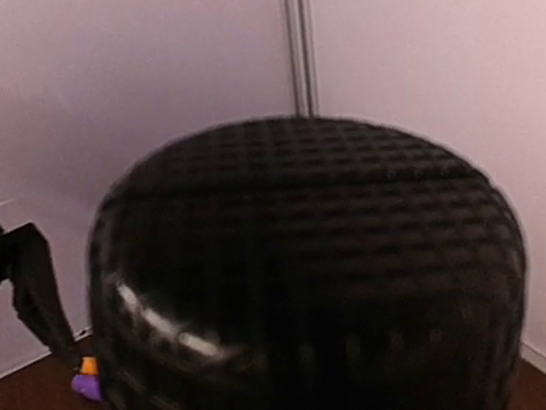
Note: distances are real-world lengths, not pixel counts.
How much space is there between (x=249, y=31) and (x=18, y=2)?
324 millimetres

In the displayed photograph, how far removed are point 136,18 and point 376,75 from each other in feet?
1.055

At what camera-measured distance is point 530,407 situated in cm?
47.9

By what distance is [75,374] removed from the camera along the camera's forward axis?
59.8cm

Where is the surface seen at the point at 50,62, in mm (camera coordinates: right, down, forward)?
(-271, -174, 548)

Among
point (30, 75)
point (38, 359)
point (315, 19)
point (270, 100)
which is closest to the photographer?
point (30, 75)

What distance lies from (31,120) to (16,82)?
0.053 metres

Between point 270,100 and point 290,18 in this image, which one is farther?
point 270,100

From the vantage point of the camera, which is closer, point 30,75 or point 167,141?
point 30,75

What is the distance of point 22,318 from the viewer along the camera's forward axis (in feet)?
0.942

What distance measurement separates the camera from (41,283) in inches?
10.51

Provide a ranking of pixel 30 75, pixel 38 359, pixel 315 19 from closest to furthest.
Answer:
pixel 30 75 → pixel 38 359 → pixel 315 19

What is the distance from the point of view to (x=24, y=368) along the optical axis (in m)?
0.619

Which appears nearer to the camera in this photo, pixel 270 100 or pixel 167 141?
pixel 167 141

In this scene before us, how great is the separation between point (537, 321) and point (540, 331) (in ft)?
0.051

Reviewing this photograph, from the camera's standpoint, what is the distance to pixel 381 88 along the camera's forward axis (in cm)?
63.9

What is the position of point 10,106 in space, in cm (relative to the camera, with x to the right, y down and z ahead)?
(-31.9, -12.1, 54.0)

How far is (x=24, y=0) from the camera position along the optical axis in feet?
1.638

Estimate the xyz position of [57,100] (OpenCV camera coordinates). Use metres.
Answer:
(-0.268, -0.131, 0.572)

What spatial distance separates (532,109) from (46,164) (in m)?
0.577

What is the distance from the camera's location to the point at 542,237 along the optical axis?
498mm

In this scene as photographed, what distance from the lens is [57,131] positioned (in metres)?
0.587

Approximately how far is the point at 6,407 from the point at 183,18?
569mm
